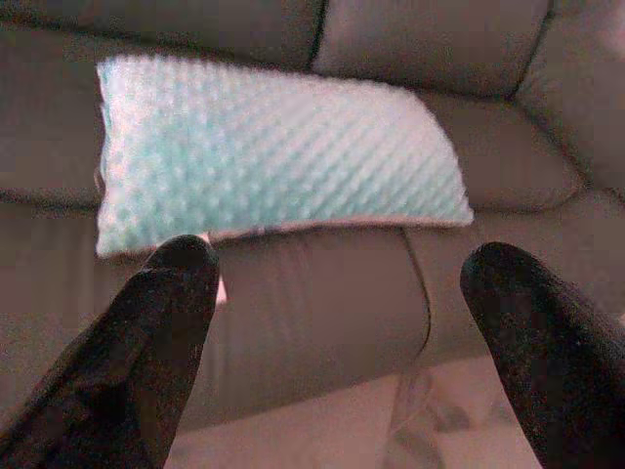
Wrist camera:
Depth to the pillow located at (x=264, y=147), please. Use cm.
39.0 cm

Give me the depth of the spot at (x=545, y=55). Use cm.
90.2 cm

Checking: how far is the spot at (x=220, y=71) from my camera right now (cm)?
42.8 cm

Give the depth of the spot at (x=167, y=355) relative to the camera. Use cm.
6.8 cm

